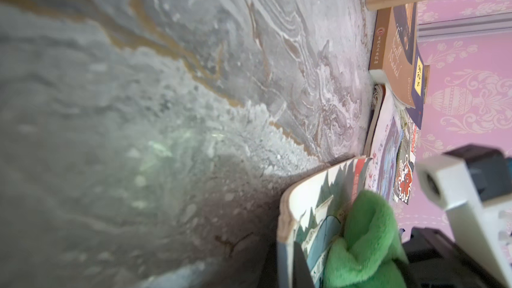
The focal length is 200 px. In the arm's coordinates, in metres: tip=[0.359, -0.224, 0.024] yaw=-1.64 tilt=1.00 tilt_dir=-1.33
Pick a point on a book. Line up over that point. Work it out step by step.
Book: pixel (392, 58)
Spot straight below the gripper: (270, 242)
Error right in the image ≈ 0.204 m
Error up in the image ≈ 0.102 m
Image right, in the arm's axes = (cos(yaw), sin(yaw)) = (cos(-1.64), sin(-1.64)) = (-0.069, -0.998)
Image up, in the arm's axes = (-sin(yaw), cos(yaw)) = (0.998, -0.069)
Move = error right × image right + error up × image up = 0.204 × (-0.069, -0.998) + 0.102 × (0.998, -0.069) = (0.088, -0.211) m
Target = tip + move = (0.359, -0.224) + (0.088, -0.211) = (0.447, -0.435) m
Length of the move = √(0.088² + (-0.211)²) = 0.229 m
Lined up to begin with (within 0.02 m)? 0.229 ≥ 0.02, so no
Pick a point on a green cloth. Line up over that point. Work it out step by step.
Green cloth: pixel (364, 286)
Spot straight below the gripper: (270, 242)
Error right in the image ≈ 0.071 m
Error up in the image ≈ -0.067 m
Image right, in the arm's axes = (cos(yaw), sin(yaw)) = (cos(-1.64), sin(-1.64)) = (-0.069, -0.998)
Image up, in the arm's axes = (-sin(yaw), cos(yaw)) = (0.998, -0.069)
Move = error right × image right + error up × image up = 0.071 × (-0.069, -0.998) + (-0.067) × (0.998, -0.069) = (-0.072, -0.066) m
Target = tip + move = (0.359, -0.224) + (-0.072, -0.066) = (0.287, -0.290) m
Length of the move = √((-0.072)² + (-0.066)²) = 0.098 m
Lined up to begin with (within 0.02 m)? 0.098 ≥ 0.02, so no
